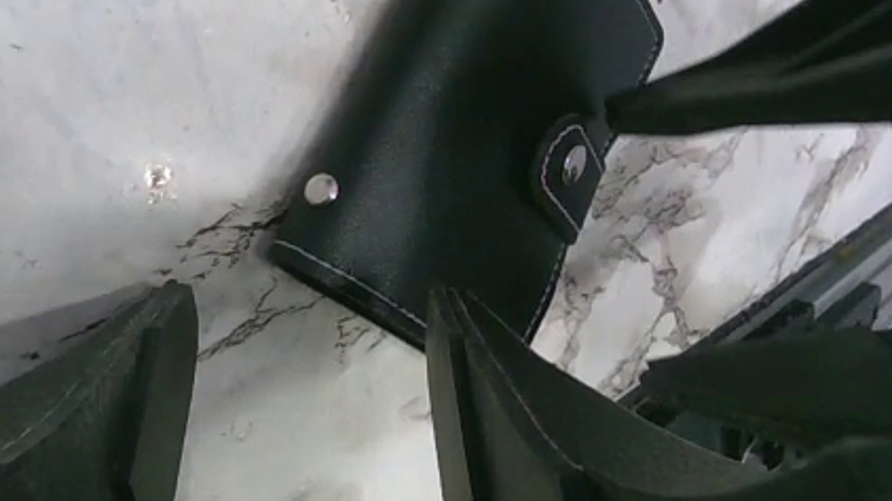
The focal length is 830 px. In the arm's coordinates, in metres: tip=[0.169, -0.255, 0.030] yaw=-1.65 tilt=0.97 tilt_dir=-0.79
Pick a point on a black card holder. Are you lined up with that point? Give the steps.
Black card holder: pixel (457, 159)
Going straight down, the gripper lands at: (238, 283)
Offset right in the image ≈ 0.040 m
Offset up in the image ≈ 0.023 m
Image right, in the arm's axes = (cos(yaw), sin(yaw)) = (cos(-1.65), sin(-1.65)) = (-0.079, -0.997)
Image up, in the arm's axes = (-sin(yaw), cos(yaw)) = (0.997, -0.079)
Move = offset right * image right + offset up * image up = 0.040 * (-0.079, -0.997) + 0.023 * (0.997, -0.079) = (0.020, -0.042) m
Target = tip + move = (0.169, -0.255) + (0.020, -0.042) = (0.189, -0.297) m
Length of the move = sqrt(0.020^2 + (-0.042)^2) = 0.047 m
Lined up (within 0.02 m)? 0.047 >= 0.02, so no
